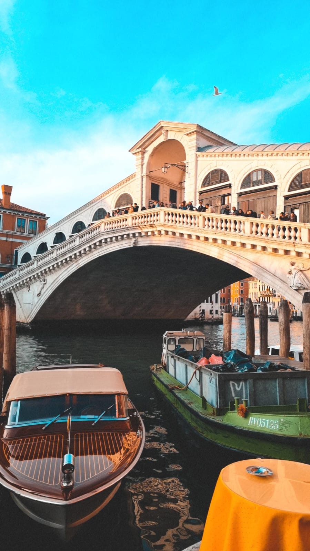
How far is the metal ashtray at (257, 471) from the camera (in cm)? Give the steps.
Edges: (246, 469), (273, 473)
Actual span ≈ 12.4 cm
Apparent span = √((273 − 246)² + (473 − 469)²) = 27 px
Focal length ≈ 390 px
Depth = focal length × actual span / apparent span = 390 × 12.4 / 27 = 179.1 cm
